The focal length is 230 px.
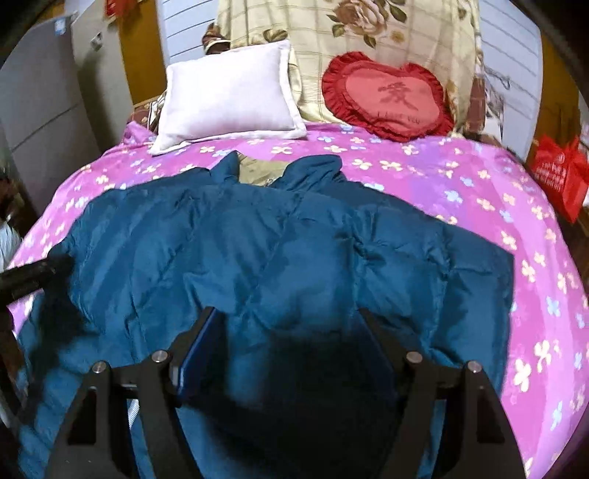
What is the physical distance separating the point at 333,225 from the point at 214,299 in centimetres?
9.5

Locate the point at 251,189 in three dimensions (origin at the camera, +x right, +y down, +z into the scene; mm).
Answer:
(-30, -56, 196)

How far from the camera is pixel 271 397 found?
92 mm

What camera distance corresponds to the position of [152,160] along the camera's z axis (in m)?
0.480

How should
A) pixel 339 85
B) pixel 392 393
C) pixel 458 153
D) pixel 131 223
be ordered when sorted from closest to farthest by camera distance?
pixel 392 393, pixel 131 223, pixel 458 153, pixel 339 85

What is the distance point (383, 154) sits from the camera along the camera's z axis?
0.413 metres

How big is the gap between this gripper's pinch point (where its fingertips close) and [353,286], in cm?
4.3

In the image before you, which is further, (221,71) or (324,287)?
(221,71)

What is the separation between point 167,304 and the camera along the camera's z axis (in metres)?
0.127

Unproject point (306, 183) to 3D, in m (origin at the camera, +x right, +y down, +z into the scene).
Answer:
(0.025, -0.080, 0.256)

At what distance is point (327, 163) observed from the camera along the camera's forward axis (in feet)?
0.892

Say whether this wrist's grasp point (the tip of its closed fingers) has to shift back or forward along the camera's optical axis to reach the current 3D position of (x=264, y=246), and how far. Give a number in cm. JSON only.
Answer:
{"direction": "forward", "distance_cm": 2.0}

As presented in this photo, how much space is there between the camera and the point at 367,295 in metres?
0.126

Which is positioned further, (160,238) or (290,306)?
(160,238)

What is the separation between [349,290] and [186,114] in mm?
607

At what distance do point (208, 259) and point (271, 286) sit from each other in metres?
0.046

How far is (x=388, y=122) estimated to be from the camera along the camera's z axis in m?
0.543

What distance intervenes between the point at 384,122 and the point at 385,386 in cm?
70.3

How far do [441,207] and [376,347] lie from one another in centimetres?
30.3

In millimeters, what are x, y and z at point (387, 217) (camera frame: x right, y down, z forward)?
(77, -26, 156)

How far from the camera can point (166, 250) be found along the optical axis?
0.151 m

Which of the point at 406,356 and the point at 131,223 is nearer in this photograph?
the point at 406,356

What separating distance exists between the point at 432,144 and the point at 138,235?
2.261 feet

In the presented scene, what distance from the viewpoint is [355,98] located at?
1.829 ft

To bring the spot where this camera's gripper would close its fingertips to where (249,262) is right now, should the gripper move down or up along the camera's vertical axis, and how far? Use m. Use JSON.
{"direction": "up", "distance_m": 0.029}

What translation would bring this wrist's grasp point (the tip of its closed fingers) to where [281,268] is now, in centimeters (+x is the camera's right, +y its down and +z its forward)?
(-0.3, -2.6, 0.8)

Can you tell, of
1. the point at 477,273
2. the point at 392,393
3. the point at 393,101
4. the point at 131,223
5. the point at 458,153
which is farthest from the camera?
the point at 393,101
